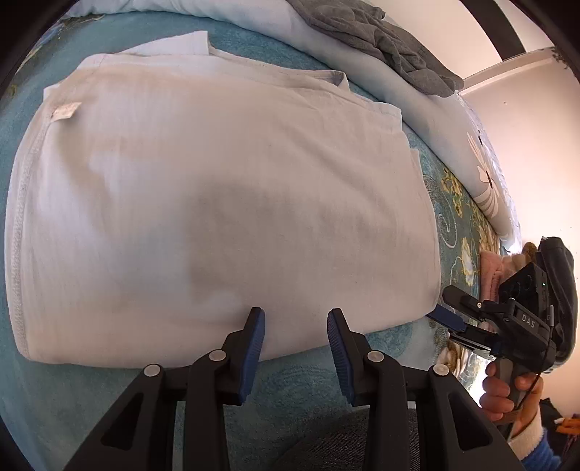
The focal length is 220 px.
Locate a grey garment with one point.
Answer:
(381, 40)

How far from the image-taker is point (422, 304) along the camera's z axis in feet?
0.65

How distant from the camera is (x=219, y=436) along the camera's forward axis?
4.3cm

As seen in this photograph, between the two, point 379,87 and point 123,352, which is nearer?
point 123,352

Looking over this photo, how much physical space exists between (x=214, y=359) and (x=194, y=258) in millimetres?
63

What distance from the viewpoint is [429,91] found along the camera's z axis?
0.24 m

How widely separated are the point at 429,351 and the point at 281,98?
312 millimetres

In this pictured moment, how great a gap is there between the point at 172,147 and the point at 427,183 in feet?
1.01

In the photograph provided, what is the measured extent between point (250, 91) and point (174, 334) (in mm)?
188

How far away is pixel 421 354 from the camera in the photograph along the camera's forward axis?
204 millimetres

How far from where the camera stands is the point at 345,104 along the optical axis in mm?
189

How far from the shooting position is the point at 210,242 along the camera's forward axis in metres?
0.12

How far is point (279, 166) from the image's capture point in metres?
0.15

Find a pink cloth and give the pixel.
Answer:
(489, 272)

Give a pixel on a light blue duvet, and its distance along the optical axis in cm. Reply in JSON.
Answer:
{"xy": [363, 73], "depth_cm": 20.3}

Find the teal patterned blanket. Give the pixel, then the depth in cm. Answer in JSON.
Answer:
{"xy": [308, 384], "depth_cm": 13.8}

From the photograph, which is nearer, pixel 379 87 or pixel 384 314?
pixel 384 314

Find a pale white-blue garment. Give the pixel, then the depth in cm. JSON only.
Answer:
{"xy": [218, 203], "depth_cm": 12.6}

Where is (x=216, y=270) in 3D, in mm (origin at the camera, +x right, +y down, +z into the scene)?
(-44, 9, 122)

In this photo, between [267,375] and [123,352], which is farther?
[267,375]

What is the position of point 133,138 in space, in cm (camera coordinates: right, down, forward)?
(-10.2, -7.5, 10.1)

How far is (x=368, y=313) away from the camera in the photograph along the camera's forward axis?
0.16 metres
